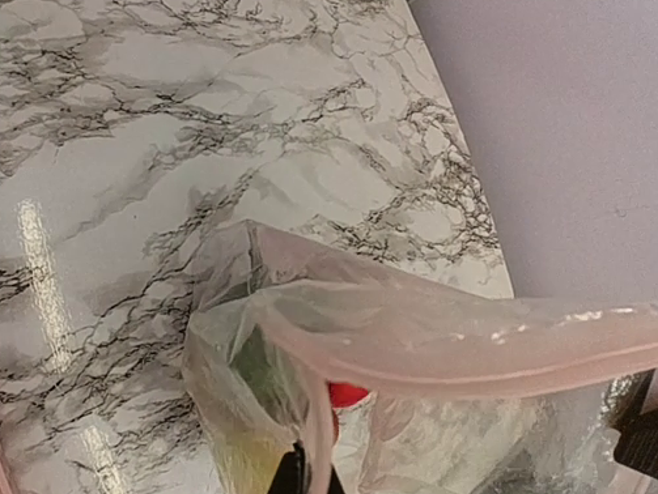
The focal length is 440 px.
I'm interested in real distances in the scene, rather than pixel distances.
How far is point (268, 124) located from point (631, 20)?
18.85 inches

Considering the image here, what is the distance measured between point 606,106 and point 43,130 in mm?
625

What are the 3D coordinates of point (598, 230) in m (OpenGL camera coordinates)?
(0.371, 0.021, -0.531)

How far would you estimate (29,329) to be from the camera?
25.0 cm

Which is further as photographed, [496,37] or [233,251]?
[496,37]

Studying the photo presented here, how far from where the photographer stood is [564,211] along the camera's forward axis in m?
0.564

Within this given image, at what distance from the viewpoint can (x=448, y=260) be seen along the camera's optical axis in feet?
1.735

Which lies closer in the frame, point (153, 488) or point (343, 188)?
point (153, 488)

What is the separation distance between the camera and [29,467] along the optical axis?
22.6cm

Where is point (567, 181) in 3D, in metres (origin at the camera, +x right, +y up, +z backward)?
(0.332, 0.090, -0.551)

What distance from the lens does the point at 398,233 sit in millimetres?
483

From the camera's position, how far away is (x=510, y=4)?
539 mm

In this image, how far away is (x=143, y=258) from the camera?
0.312 meters

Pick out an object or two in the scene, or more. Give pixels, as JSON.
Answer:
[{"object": "zipper", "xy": [465, 384]}]

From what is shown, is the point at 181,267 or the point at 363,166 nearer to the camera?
the point at 181,267

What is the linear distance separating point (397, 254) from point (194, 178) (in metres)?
0.232

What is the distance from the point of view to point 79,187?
291 mm

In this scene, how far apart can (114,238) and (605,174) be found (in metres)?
0.575
